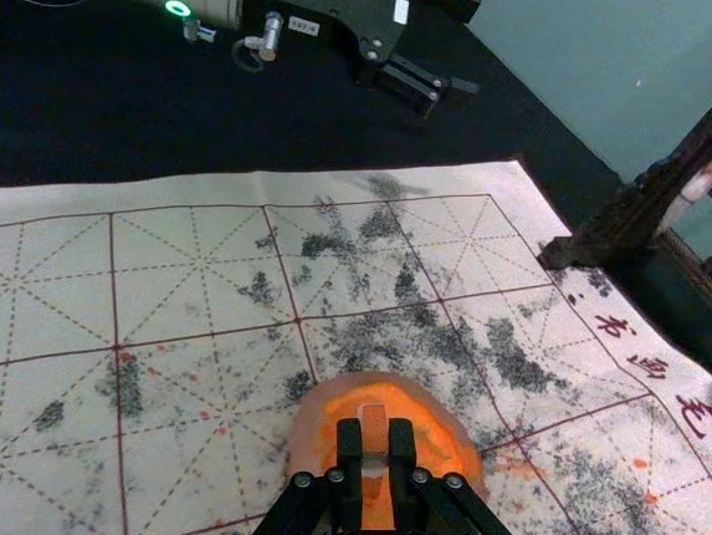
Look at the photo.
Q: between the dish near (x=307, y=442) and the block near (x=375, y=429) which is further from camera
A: The dish is farther.
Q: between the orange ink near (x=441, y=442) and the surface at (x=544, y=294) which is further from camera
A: The surface at (x=544, y=294) is farther.
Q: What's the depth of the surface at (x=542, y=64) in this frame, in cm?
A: I'd say 57 cm.
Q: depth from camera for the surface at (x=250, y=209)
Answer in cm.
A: 35 cm, roughly.
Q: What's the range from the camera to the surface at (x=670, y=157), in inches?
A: The camera is 12 in from the surface at (x=670, y=157).
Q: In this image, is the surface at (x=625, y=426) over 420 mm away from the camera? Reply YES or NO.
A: NO
